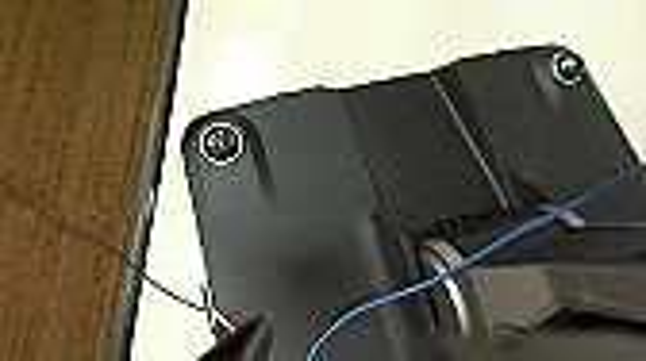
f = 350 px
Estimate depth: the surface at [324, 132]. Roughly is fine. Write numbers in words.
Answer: Eighteen inches.
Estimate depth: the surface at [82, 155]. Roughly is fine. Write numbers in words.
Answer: Twenty-six inches.
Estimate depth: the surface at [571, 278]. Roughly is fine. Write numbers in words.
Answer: Nine inches.
